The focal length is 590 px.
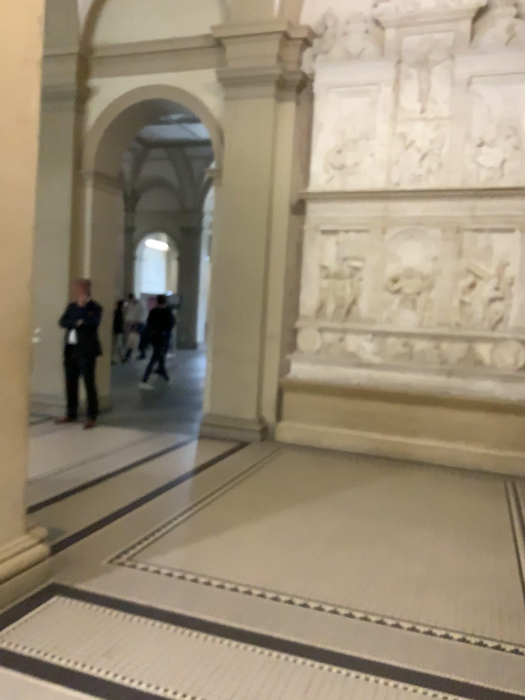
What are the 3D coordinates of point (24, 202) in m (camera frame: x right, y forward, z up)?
(-1.20, 2.96, 0.73)

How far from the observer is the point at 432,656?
2.70 metres

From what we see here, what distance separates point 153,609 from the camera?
294 centimetres

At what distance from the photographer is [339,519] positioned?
436 cm

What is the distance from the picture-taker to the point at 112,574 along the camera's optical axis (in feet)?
10.9

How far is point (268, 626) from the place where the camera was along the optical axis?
2.88m

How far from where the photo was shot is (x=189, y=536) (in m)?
3.94

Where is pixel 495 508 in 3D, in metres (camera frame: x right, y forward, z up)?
(1.89, 4.83, -1.31)

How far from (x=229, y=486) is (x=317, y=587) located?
5.88 feet

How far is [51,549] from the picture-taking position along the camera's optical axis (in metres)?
3.47

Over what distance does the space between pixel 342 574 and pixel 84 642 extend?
151cm

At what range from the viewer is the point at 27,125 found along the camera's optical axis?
2932mm

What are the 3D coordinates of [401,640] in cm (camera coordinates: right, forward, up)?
(66, 282, -139)

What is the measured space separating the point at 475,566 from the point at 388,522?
77 cm

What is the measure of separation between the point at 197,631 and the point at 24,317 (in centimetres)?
180

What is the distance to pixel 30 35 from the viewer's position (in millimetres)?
2945
